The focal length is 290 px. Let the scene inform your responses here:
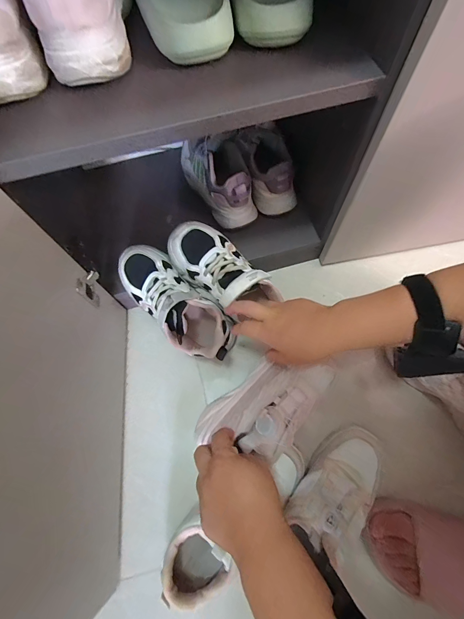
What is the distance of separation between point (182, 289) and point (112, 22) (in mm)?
299

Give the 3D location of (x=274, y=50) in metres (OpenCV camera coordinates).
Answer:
(0.045, -0.274, 0.306)

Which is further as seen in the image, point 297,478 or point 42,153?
point 297,478

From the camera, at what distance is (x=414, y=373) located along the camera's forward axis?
0.321m

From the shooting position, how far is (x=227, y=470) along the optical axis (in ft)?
0.968

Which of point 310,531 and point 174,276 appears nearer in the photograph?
point 310,531

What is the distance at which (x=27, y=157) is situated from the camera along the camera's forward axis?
0.858ft

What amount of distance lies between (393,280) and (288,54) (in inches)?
16.43

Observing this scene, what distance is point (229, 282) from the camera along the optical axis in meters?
0.434

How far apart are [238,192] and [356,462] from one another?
0.451m

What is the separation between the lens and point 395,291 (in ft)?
0.988

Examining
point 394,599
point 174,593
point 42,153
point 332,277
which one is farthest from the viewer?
point 332,277

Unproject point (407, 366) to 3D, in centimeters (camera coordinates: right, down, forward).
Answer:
(19.5, 6.4, 32.1)

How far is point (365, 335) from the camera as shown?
0.305 m

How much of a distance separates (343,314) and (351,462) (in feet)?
0.766

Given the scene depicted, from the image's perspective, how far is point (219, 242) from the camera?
1.500 ft

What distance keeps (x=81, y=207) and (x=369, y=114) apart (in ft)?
1.662

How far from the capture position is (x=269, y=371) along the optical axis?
43.9 cm

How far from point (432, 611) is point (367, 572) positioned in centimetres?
8.1

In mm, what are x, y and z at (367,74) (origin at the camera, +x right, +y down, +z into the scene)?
(136, -237, 291)

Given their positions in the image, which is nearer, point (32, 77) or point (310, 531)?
point (32, 77)

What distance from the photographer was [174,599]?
1.092 feet

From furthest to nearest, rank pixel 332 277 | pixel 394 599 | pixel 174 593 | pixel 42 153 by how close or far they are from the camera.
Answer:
pixel 332 277 > pixel 394 599 > pixel 174 593 > pixel 42 153
